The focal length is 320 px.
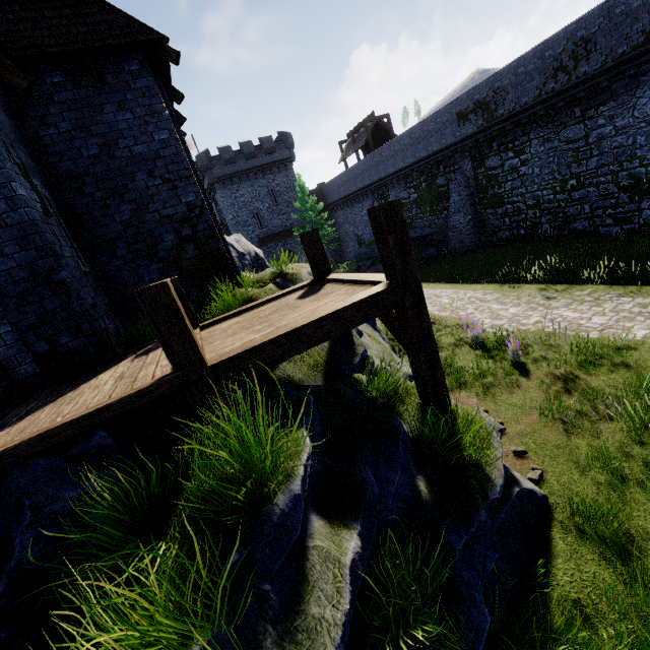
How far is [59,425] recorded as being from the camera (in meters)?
3.15

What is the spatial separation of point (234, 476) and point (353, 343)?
5.31 meters

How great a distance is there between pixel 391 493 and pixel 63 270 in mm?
5791

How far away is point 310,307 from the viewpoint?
5137mm

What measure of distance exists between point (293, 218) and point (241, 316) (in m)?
38.0

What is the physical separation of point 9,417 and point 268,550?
4.16 m

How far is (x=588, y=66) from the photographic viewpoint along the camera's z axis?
15.4m

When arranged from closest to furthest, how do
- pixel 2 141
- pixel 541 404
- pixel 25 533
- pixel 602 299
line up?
pixel 25 533 → pixel 2 141 → pixel 541 404 → pixel 602 299

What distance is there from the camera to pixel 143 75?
7598 millimetres

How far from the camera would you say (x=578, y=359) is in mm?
8070

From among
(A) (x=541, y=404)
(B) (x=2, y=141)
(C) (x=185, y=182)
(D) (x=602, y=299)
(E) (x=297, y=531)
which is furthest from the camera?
(D) (x=602, y=299)

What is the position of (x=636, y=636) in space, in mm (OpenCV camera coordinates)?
(3300, 3300, 3445)

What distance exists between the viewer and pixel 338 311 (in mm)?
4141

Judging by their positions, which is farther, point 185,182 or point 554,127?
point 554,127

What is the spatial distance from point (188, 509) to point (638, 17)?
2277cm

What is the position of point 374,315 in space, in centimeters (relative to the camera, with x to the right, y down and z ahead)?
(66, -13, 436)

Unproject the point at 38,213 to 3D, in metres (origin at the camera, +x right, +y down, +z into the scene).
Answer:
(-4.50, -1.74, 5.09)

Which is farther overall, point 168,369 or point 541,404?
point 541,404

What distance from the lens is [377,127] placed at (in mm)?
34062

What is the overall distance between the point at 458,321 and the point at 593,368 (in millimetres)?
5331

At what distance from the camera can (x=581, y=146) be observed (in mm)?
17344

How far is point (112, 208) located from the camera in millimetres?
7742
